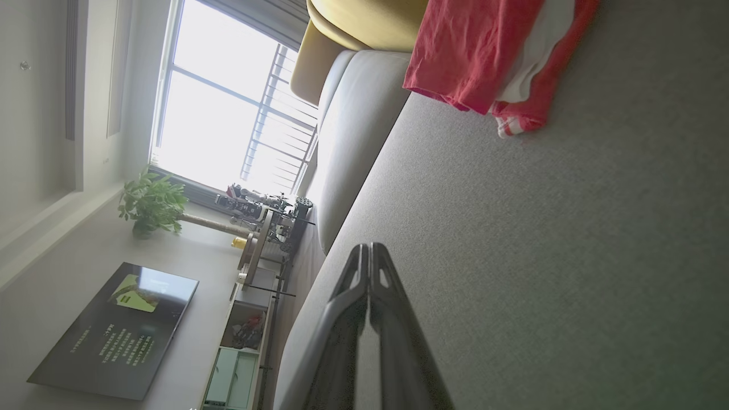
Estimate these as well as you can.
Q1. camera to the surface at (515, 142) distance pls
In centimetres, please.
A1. 18.8 centimetres.

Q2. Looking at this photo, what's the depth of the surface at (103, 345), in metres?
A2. 2.092 metres.

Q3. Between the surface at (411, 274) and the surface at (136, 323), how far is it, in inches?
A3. 118.1 inches.

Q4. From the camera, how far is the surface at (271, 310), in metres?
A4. 2.538 metres.

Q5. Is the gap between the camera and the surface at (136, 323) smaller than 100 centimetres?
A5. No.

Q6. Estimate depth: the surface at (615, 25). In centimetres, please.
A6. 14.8 centimetres.

